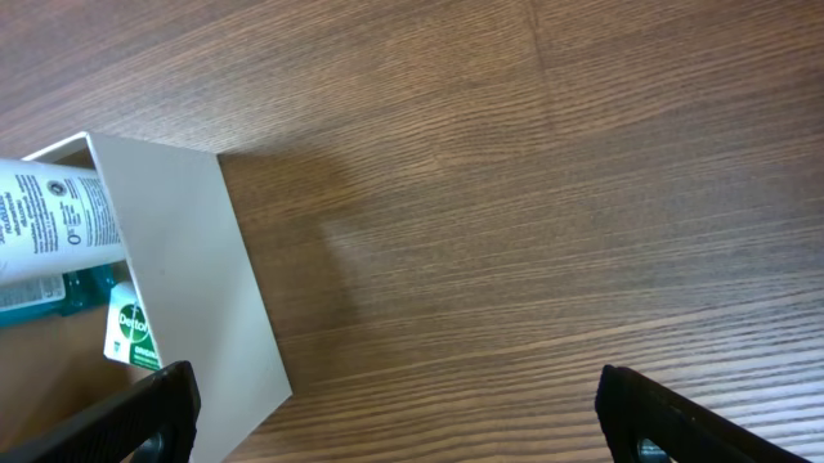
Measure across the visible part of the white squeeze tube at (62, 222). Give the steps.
True size ≈ 5.3 cm
Edges: (62, 166), (62, 273)
Apparent size = 273 - 166 = 107 px
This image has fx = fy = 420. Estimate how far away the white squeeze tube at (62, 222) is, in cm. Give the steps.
Distance from the camera = focal length * true size / apparent size = 420 * 5.3 / 107 = 20.8 cm
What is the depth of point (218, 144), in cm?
30.5
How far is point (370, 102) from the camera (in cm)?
28.0
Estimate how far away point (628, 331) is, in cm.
25.6
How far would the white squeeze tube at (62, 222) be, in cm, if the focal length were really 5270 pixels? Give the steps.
Distance from the camera = focal length * true size / apparent size = 5270 * 5.3 / 107 = 261.0 cm
